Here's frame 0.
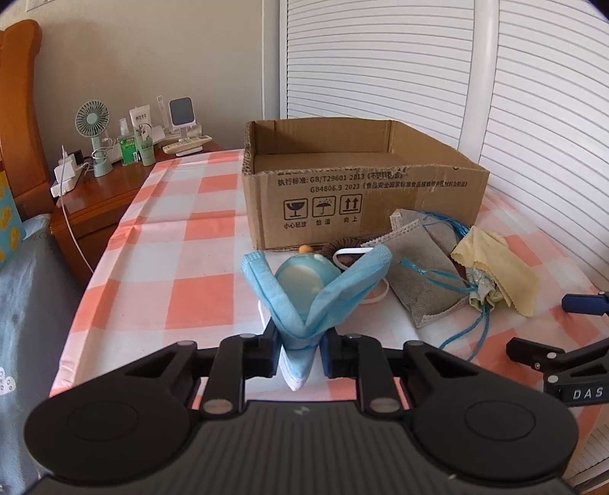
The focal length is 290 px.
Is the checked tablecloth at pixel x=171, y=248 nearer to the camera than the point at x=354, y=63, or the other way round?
checked tablecloth at pixel x=171, y=248
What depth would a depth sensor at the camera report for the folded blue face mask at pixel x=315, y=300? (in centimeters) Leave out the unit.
12.4
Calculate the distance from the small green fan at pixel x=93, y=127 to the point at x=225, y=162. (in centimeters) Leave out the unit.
45.4
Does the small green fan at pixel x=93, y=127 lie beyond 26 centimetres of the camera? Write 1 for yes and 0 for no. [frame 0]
1
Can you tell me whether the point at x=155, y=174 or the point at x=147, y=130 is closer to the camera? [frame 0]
point at x=155, y=174
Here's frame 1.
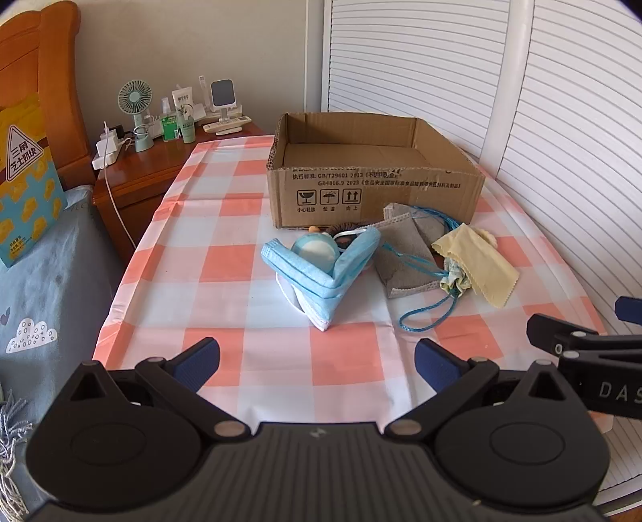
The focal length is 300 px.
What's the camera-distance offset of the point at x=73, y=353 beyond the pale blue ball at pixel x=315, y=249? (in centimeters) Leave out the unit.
8.6
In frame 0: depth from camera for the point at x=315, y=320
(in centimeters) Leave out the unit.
11.8
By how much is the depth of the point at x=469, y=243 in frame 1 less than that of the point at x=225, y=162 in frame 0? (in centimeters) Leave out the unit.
15.7
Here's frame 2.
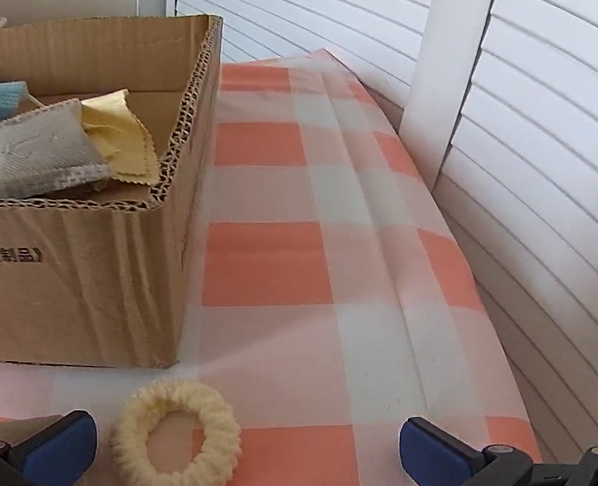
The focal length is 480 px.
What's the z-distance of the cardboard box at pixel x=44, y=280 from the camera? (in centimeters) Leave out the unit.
12.5
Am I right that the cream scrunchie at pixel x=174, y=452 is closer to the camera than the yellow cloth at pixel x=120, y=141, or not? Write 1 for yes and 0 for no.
1
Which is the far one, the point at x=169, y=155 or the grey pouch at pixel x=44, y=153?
grey pouch at pixel x=44, y=153
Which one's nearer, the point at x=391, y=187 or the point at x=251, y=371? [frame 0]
point at x=251, y=371
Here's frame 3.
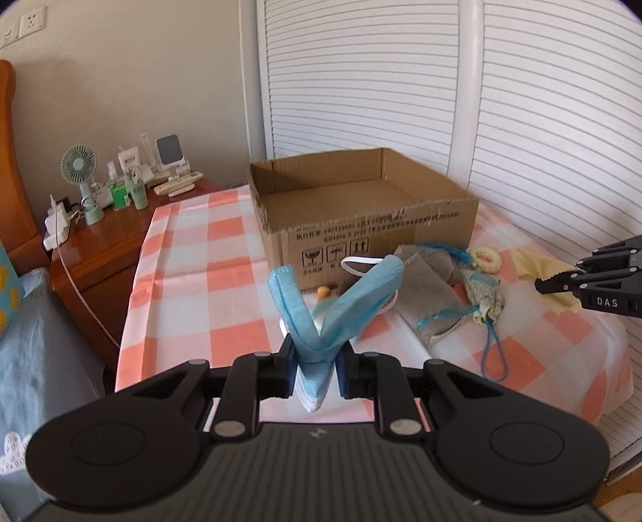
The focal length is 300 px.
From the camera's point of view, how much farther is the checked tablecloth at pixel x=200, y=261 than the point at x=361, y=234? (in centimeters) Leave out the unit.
7.4
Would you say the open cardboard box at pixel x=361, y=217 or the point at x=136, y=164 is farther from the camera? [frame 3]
point at x=136, y=164
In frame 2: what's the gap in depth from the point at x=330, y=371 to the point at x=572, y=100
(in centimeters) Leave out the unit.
5.6
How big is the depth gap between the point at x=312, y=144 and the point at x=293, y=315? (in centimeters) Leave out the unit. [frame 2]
11.2
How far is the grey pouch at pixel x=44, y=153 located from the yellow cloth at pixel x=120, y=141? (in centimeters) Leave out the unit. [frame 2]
4.7
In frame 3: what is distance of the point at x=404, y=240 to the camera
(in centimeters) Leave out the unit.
30.5
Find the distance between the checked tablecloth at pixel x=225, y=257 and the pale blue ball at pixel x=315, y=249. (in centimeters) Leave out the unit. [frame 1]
11.0
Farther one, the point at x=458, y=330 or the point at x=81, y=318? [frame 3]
point at x=81, y=318
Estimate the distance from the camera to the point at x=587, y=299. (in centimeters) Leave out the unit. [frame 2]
24.4
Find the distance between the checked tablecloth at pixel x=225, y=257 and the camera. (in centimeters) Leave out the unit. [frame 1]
30.9
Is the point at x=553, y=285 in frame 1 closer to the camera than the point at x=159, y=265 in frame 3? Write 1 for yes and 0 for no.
1
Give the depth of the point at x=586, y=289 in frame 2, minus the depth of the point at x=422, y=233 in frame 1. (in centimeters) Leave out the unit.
-5.9
